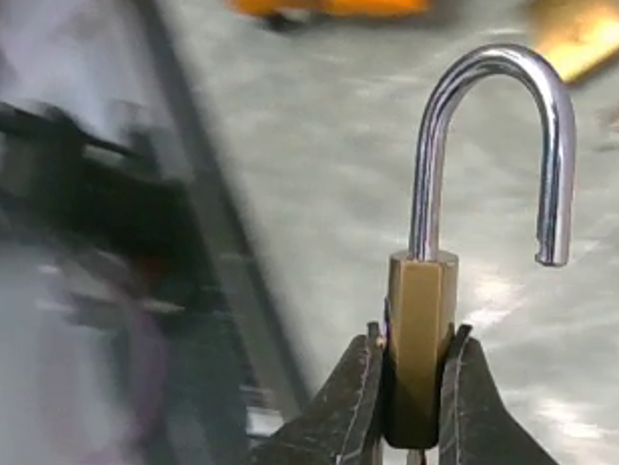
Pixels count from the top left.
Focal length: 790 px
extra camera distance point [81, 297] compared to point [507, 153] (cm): 22.2
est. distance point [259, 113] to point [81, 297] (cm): 21.4
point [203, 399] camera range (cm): 55.2
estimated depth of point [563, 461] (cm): 37.5
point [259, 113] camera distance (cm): 62.1
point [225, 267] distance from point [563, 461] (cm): 29.5
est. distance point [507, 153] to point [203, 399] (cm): 26.5
